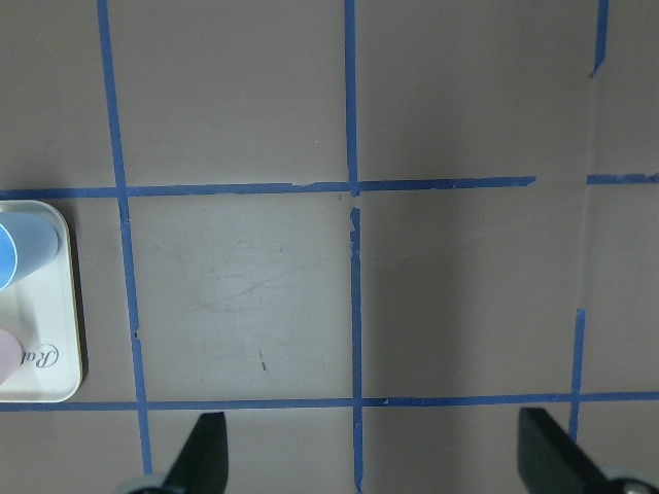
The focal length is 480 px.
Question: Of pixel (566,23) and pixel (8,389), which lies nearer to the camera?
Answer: Pixel (566,23)

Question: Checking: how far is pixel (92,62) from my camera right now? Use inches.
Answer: 18.6 inches

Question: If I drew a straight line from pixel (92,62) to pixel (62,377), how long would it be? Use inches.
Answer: 13.3 inches

